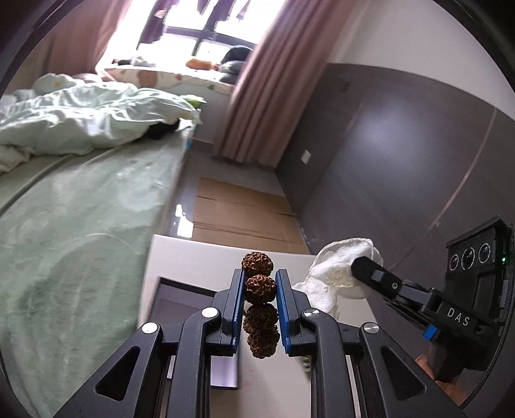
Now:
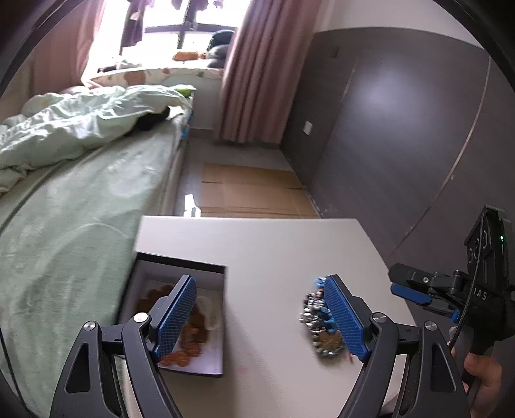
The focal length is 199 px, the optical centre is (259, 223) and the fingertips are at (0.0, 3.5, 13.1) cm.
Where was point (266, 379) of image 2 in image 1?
[266, 393]
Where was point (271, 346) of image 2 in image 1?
[270, 365]
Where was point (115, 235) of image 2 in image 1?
[126, 249]
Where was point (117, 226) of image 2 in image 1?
[128, 241]
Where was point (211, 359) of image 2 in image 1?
[220, 373]
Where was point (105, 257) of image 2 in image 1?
[116, 270]
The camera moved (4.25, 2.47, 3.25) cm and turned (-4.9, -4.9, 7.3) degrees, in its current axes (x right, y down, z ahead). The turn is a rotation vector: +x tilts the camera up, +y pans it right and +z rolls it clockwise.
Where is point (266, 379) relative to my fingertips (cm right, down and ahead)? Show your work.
Same point in image 1: (266, 393)
Lens distortion: too large to triangulate
Depth ≈ 16.7 cm
Right of the camera ≈ 0.8 cm
Down from the camera ≈ 17.1 cm
Offset = (right, down, depth) - fingertips = (0.8, 17.1, 16.7) - (0.0, 3.5, 13.1) = (0.8, 13.6, 3.6) cm
Between the fingers? no
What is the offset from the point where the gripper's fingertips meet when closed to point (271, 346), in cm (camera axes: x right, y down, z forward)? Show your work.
Same point in image 1: (270, 365)
Lens distortion: too large to triangulate
Depth ≈ 19.9 cm
Right of the camera ≈ 1.5 cm
Down from the camera ≈ 14.4 cm
Offset = (right, down, depth) - fingertips = (1.5, 14.4, 19.9) - (0.0, 3.5, 13.1) = (1.5, 10.9, 6.8) cm
Between the fingers? no
